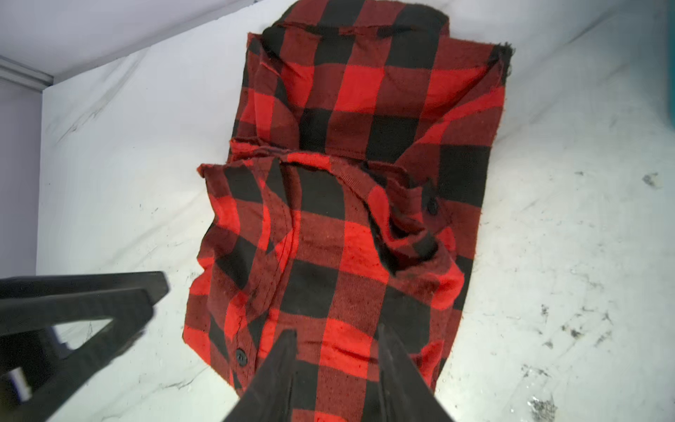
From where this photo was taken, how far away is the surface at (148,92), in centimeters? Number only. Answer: 34.2
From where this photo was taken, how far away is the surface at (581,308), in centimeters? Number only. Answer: 16.8
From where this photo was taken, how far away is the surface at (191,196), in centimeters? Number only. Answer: 30.4
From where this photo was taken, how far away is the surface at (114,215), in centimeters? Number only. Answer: 35.6
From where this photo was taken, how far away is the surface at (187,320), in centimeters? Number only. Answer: 24.9
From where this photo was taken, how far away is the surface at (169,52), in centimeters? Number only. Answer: 33.1
